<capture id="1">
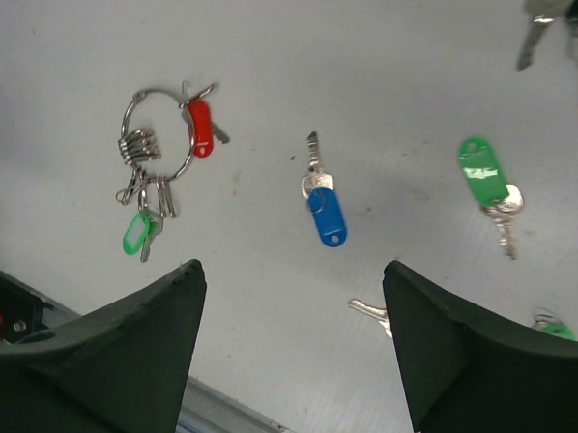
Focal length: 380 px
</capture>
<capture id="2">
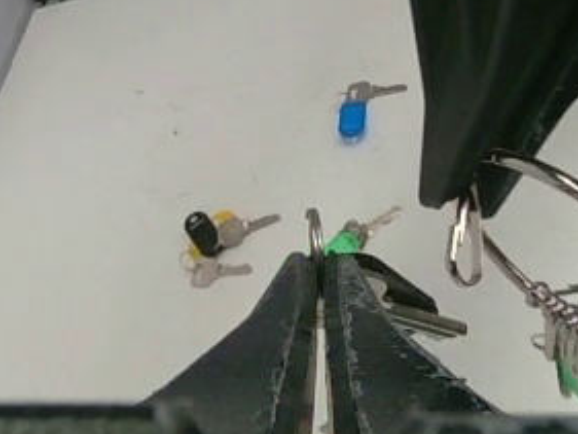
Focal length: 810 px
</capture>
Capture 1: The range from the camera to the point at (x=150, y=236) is 0.36 meters.
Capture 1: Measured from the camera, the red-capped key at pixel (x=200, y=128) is 0.32 meters away.
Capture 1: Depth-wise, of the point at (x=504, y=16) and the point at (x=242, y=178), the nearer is the point at (x=504, y=16).
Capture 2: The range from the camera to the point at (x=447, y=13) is 0.22 meters.
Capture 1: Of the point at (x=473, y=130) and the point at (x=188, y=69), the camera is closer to the point at (x=473, y=130).
